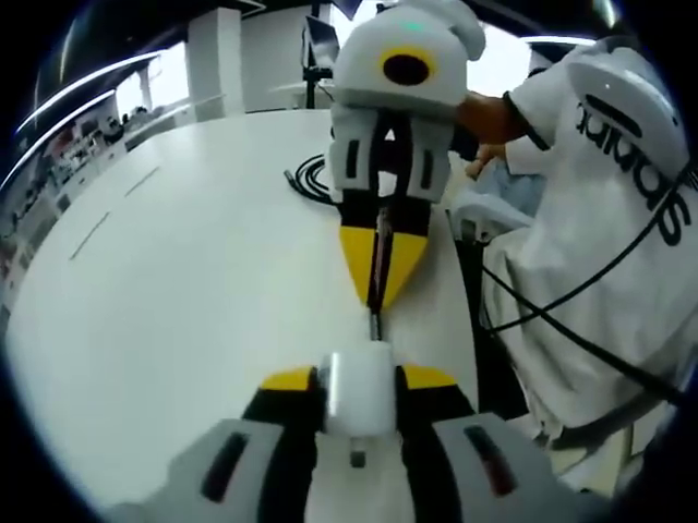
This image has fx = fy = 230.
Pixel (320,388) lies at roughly 10 centimetres from the camera.
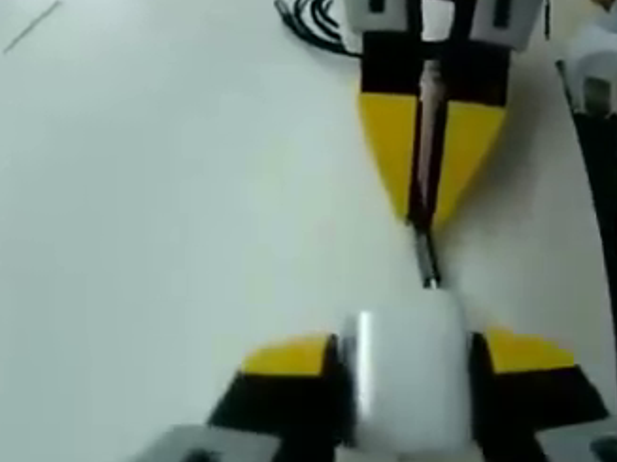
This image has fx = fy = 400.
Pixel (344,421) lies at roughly 9 centimetres from the camera.
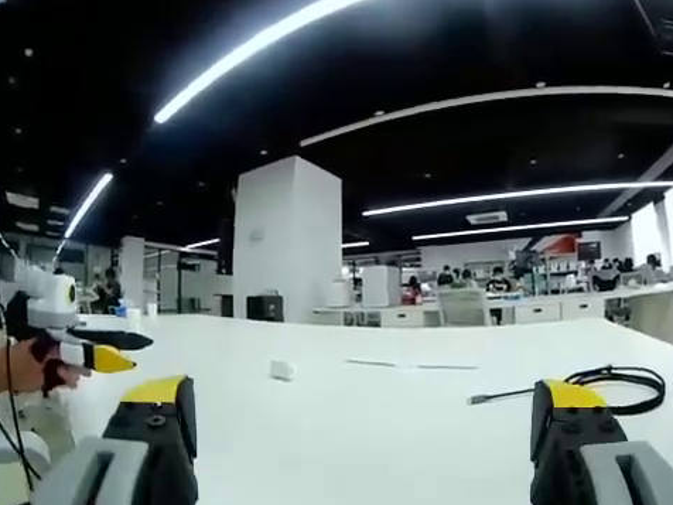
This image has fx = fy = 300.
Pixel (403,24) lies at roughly 177 centimetres from the camera.
